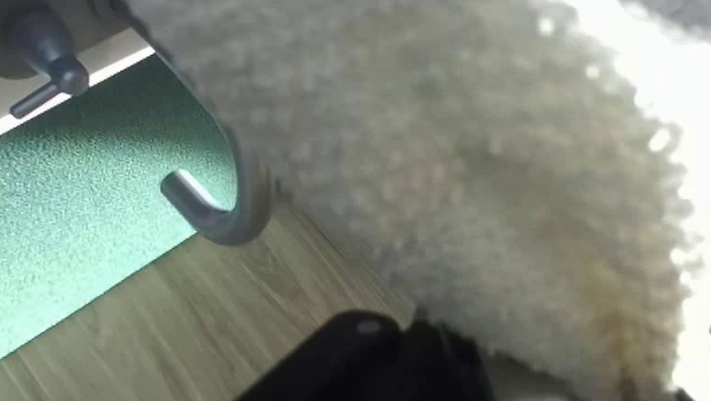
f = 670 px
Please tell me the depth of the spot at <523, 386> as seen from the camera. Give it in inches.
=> ~3.7 inches
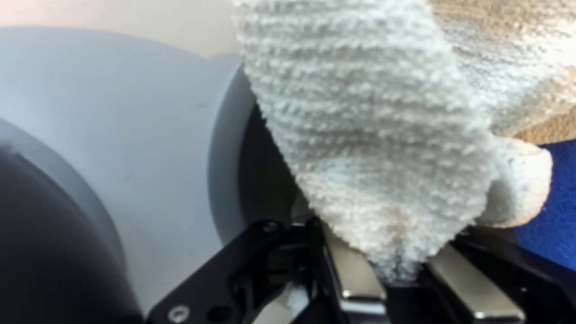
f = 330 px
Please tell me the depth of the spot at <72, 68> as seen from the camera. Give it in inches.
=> ~3.9 inches
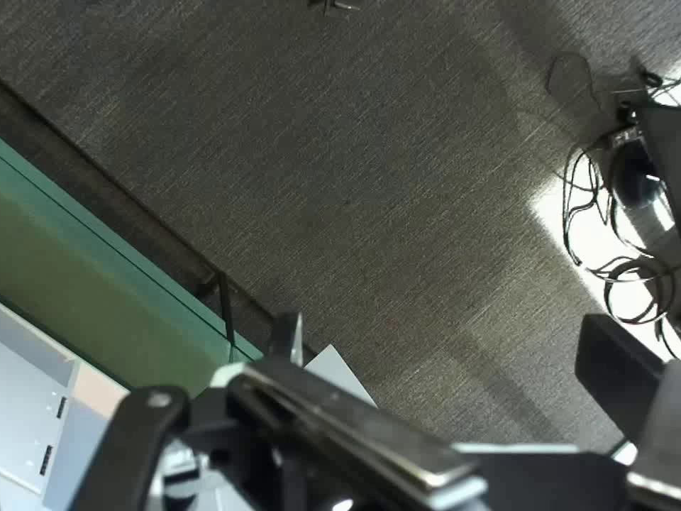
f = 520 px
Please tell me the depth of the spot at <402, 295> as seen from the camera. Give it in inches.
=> ~54.2 inches
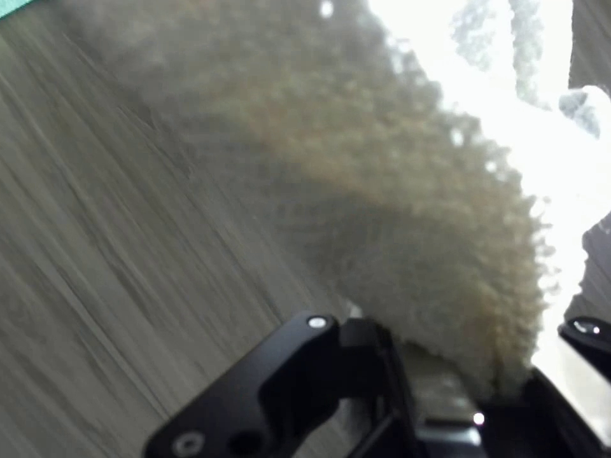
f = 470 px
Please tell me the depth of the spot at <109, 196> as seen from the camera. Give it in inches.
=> ~31.8 inches
